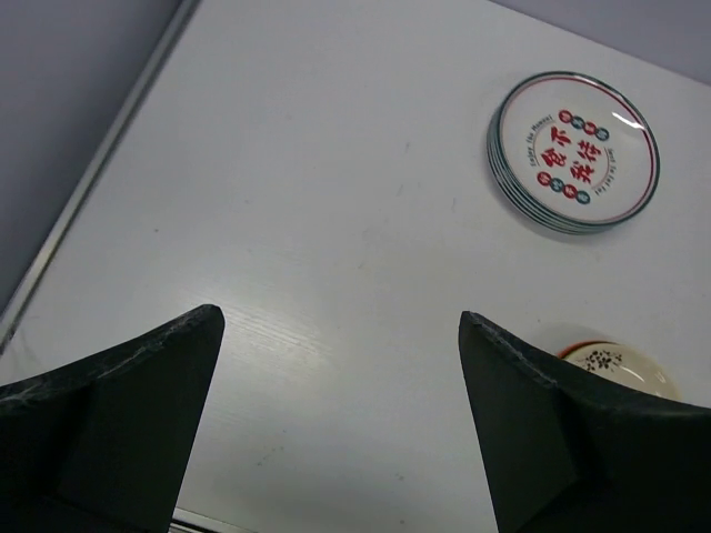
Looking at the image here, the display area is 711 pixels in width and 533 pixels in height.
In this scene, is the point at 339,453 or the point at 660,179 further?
the point at 660,179

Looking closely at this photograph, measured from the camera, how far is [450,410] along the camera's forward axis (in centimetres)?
43.7

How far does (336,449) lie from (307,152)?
314 mm

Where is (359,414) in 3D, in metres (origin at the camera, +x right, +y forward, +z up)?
(0.004, 0.424, -0.140)

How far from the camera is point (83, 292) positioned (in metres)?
0.419

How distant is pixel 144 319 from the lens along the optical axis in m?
0.420

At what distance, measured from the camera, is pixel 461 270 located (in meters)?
0.479

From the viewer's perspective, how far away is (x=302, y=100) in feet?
1.669

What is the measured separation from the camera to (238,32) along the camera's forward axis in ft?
1.711

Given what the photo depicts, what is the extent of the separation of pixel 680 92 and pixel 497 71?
266mm

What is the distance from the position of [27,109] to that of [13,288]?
176 millimetres

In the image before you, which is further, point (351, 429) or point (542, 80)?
point (542, 80)

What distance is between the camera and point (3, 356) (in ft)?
1.294

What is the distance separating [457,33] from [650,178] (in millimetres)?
299

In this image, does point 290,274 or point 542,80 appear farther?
point 542,80

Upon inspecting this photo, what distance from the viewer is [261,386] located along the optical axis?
418 mm

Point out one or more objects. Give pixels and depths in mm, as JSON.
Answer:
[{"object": "white plate", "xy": [574, 151], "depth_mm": 508}]

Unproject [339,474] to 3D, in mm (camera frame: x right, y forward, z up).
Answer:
(-15, 407, -191)
